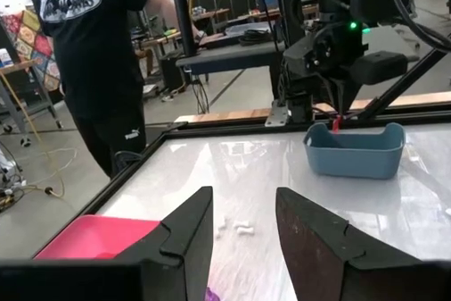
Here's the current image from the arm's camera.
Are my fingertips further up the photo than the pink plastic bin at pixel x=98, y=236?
Yes.
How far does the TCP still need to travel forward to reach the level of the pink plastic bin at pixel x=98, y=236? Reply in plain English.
In the pointing direction, the distance still to close between the jaws and the pink plastic bin at pixel x=98, y=236 is 0.264 metres.
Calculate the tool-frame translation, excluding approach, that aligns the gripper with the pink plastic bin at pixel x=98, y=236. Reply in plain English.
The alignment correction needed for the pink plastic bin at pixel x=98, y=236 in gripper coordinates is 0.192 metres left and 0.215 metres down.
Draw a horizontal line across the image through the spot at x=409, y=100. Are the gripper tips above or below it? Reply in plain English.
The gripper tips appear below the spot at x=409, y=100 in the image.
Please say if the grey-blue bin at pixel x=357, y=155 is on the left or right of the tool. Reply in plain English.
In this image, the grey-blue bin at pixel x=357, y=155 sits on the gripper's right.
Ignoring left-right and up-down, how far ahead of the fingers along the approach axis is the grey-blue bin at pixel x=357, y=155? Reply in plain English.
The approach-axis offset between the TCP and the grey-blue bin at pixel x=357, y=155 is 0.324 metres.
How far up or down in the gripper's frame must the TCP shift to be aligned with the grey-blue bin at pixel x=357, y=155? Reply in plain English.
For the arm to point straight at the grey-blue bin at pixel x=357, y=155, its up/down shift in gripper coordinates is 0.108 metres down.
